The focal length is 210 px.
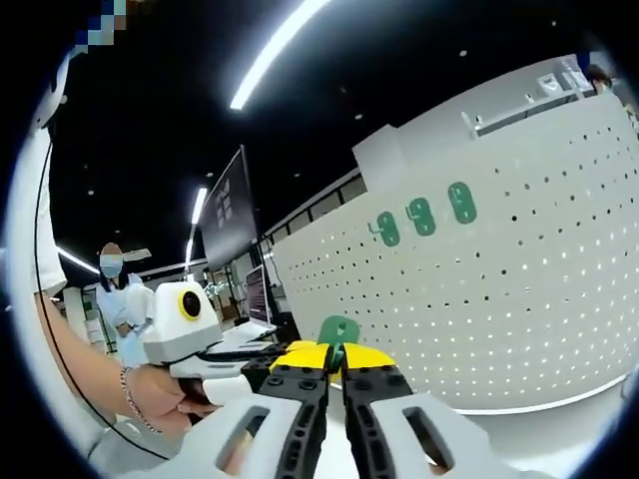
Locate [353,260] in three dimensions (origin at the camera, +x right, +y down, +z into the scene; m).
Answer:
(0.034, 0.024, 0.320)

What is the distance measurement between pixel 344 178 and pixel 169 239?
4223mm

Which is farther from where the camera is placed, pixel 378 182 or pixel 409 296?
pixel 378 182

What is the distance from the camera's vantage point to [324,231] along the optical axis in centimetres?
35.4

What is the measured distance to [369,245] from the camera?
0.293 metres

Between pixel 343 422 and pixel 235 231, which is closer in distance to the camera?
pixel 343 422

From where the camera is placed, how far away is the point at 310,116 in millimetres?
2262

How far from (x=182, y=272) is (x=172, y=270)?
330 mm

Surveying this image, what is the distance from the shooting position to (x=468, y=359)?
0.665 ft

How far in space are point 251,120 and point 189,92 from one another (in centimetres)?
88.7

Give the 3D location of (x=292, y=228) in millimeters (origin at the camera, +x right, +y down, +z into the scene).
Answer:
(-995, -440, 5291)

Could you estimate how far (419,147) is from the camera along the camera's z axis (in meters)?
2.467

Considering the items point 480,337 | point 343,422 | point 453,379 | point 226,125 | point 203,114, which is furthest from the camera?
point 226,125

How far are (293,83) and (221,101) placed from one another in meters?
0.766

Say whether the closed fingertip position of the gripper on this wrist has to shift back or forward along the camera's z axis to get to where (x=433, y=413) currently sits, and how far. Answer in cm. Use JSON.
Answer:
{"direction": "back", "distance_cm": 8.2}

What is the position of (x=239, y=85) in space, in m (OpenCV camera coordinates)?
(-0.767, -1.334, 1.255)

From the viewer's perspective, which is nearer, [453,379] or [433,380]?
[453,379]

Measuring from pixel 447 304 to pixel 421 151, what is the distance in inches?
111.12

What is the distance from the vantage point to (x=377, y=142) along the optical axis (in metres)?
2.679

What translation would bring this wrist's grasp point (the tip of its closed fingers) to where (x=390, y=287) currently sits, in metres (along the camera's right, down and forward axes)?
(0.071, 0.003, 0.152)

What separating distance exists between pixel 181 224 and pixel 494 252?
472.2 centimetres

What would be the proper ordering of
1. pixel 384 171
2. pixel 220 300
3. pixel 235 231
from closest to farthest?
1. pixel 235 231
2. pixel 384 171
3. pixel 220 300

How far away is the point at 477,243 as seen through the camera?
0.188 metres

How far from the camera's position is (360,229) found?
299mm

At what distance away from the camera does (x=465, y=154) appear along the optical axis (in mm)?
177

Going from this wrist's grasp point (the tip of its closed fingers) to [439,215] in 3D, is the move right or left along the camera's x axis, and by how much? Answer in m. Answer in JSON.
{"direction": "right", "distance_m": 0.111}

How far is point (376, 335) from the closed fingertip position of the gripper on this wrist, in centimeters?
21.3
